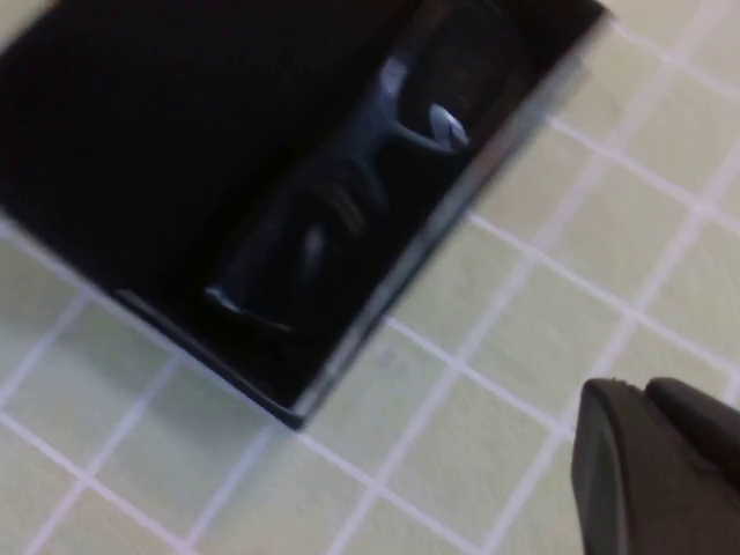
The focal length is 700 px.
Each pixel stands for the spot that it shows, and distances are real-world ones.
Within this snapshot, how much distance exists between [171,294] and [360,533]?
3.74 inches

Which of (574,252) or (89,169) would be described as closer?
(89,169)

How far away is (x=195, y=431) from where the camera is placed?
0.757ft

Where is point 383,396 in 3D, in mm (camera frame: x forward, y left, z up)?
(231, -6, -36)

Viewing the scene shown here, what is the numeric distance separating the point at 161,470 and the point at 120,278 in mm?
67

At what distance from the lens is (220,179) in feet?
0.692

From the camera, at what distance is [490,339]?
0.771 ft

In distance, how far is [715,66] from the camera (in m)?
0.262

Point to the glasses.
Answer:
(348, 197)

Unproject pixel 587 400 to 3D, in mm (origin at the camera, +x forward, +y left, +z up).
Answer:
(107, -34, -17)

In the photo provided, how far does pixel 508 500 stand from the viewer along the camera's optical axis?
22.2 cm

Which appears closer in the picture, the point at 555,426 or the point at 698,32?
the point at 555,426

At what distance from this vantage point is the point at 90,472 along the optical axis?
9.00 inches

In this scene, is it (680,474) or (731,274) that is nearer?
(680,474)

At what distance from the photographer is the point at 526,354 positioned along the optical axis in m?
0.233

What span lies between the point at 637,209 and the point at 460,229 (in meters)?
0.062

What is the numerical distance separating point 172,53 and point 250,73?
24 millimetres

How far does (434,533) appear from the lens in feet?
0.723
